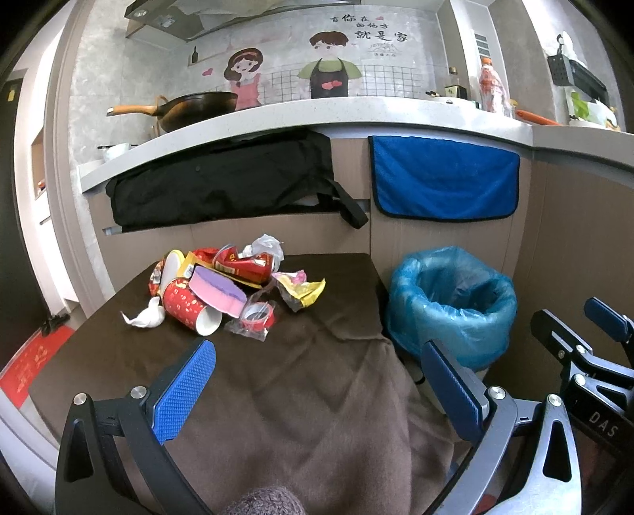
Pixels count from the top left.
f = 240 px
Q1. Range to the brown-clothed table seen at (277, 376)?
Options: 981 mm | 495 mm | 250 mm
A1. 250 mm

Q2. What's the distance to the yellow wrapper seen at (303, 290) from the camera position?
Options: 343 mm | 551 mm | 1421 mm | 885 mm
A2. 343 mm

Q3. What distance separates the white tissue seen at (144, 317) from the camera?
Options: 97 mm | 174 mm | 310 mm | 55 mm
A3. 310 mm

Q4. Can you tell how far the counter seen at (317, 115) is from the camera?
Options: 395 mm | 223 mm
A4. 395 mm

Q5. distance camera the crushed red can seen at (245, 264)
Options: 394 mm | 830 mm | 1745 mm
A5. 394 mm

